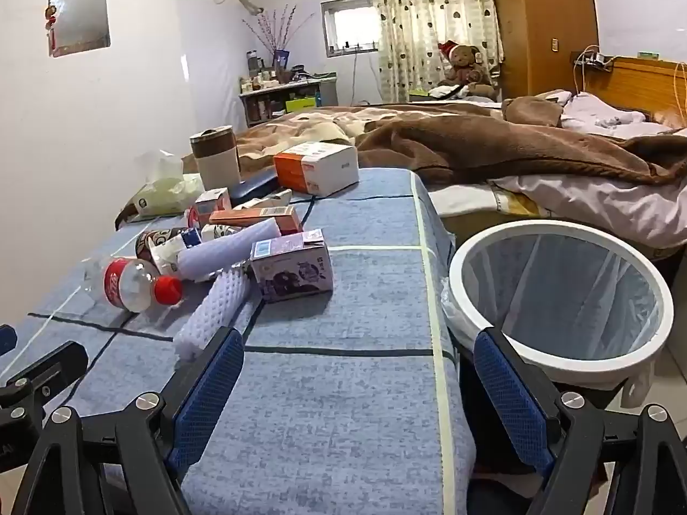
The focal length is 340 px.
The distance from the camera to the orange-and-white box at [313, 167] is 52.3 cm.
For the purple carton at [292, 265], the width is 7.1 cm.
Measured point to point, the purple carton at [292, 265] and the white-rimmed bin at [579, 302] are 35.5 cm apart.
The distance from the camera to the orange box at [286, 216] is 35.9 cm.
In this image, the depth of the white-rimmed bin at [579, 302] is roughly 35.9 cm.
